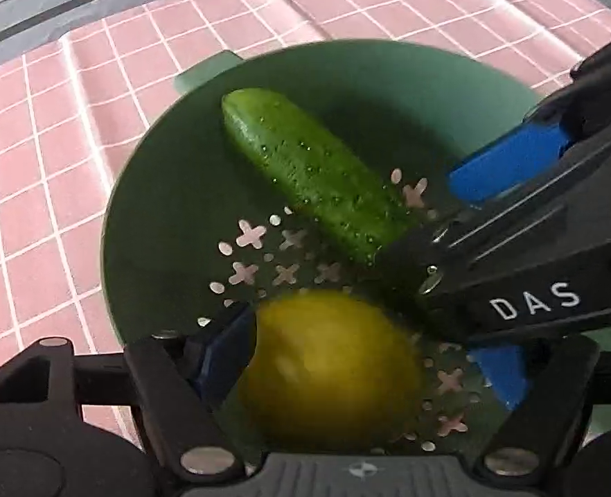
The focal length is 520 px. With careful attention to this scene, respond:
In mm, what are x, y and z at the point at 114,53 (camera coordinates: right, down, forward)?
(-149, -143, 355)

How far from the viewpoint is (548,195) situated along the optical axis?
0.09m

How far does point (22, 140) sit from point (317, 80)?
0.22 metres

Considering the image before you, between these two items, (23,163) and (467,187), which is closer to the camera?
(467,187)

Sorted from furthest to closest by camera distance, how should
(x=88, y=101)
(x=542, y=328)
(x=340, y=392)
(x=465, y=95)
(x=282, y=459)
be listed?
(x=88, y=101)
(x=465, y=95)
(x=340, y=392)
(x=542, y=328)
(x=282, y=459)

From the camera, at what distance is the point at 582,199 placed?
0.08 metres

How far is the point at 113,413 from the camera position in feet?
0.69

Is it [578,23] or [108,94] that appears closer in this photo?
[108,94]

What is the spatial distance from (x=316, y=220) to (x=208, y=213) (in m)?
0.05

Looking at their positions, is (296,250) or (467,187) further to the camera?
(296,250)

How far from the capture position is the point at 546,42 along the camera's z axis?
34.8cm

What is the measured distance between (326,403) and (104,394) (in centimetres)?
6.3

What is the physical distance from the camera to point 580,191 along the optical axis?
0.08m

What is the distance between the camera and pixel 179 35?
14.31 inches

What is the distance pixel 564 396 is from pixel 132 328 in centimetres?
12.8

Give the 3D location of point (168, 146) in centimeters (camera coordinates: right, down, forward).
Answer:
(-5.7, -4.1, 20.6)

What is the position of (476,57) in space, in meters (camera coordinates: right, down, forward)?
(0.122, -0.137, 0.338)

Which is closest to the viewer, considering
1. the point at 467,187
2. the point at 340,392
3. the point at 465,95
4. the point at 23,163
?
the point at 340,392

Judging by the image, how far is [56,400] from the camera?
2.99 inches

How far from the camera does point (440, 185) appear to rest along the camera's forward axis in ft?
0.86

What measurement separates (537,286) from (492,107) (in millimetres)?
167

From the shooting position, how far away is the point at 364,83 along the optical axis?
0.781 feet

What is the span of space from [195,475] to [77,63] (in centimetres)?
36.9
